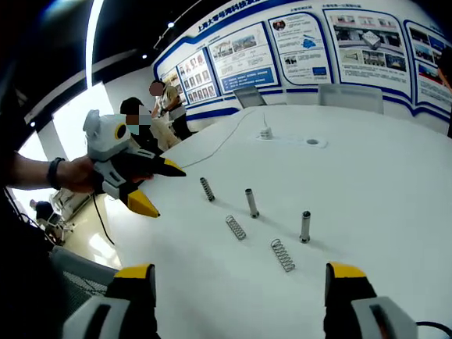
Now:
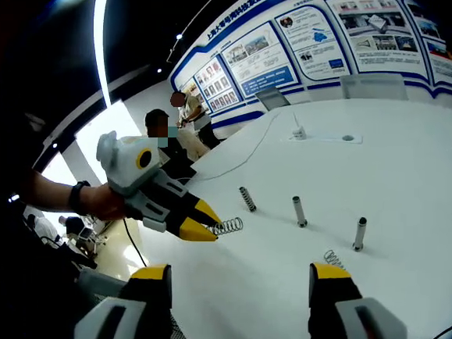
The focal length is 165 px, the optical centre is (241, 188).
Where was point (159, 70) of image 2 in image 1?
[144, 56]
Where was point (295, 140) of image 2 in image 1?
[261, 140]
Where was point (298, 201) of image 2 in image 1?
[250, 193]
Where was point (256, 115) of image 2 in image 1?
[230, 112]
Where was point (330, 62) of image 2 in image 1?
[314, 69]
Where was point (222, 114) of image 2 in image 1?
[198, 107]
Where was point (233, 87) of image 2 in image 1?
[213, 81]
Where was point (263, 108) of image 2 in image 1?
[239, 105]
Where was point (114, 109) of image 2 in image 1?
[94, 91]
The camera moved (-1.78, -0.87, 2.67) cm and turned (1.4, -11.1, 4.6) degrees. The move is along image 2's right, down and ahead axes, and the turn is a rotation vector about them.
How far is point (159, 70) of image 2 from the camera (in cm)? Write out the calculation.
Match in image 1: (144, 56)
Lens distortion: too large to triangulate
Depth ≈ 314.9 cm
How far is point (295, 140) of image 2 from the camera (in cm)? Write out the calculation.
Match in image 1: (261, 140)
Lens distortion: small
Without the rotation = (261, 140) rotated by (-1.4, 11.1, -4.6) degrees = (290, 140)
Parallax in x = 290 − 295 = -5 px, too small to triangulate
Depth ≈ 52.3 cm
